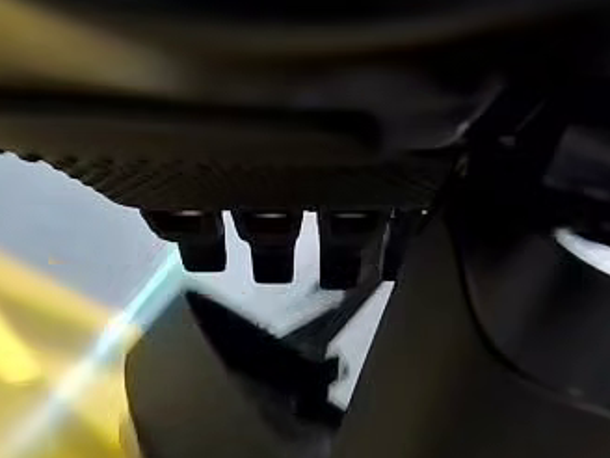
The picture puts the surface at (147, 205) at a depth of 3.7 inches.
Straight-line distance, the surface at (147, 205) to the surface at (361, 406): 1.9 inches.
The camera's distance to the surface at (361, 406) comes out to 2.7 inches.
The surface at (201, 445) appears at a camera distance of 6.7 inches.
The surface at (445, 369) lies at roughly 2.2 inches from the camera.
